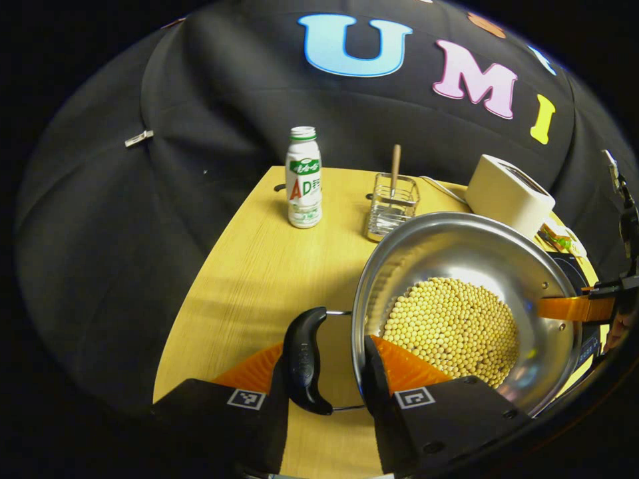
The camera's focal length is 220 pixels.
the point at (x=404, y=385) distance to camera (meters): 0.07
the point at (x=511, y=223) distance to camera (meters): 0.31
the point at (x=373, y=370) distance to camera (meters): 0.09
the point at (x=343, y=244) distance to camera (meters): 0.37
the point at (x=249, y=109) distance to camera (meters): 0.49
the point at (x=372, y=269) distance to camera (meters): 0.15
